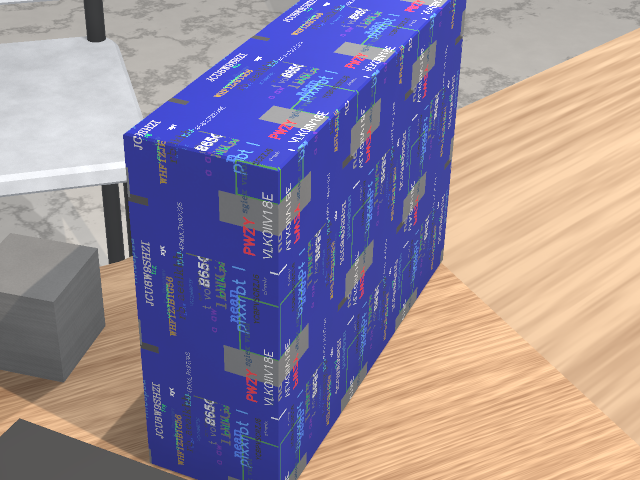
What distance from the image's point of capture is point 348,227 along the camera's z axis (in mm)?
470

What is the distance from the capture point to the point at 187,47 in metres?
2.873

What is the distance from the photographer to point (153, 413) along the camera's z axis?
47.6 cm

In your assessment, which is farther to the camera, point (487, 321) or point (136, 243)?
point (487, 321)

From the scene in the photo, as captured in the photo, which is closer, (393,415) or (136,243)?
(136,243)

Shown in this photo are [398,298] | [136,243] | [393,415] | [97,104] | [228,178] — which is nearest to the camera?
[228,178]

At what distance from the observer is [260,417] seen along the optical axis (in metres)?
0.450

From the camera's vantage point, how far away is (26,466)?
39.8 cm

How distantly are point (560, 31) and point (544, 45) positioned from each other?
11.2 cm

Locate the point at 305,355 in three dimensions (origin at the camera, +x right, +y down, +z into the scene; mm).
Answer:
(-6, 46, 458)

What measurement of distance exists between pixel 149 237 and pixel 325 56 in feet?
0.350

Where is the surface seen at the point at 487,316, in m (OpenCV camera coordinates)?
(0.086, 0.039, 0.589)

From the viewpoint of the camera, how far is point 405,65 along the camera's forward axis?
488 mm

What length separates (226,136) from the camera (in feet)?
1.336

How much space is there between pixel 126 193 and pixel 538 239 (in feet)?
2.867

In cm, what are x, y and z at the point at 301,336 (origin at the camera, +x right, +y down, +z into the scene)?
(-0.7, 3.8, 44.9)

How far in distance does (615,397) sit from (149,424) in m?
0.218

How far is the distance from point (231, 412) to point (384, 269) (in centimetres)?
11.4

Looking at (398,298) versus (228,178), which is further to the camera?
(398,298)

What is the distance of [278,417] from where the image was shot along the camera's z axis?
446 mm

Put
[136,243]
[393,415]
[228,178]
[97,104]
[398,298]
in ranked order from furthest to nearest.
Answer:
[97,104] > [398,298] > [393,415] > [136,243] > [228,178]

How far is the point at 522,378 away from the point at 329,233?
151 mm

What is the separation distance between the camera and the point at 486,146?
75.2 centimetres
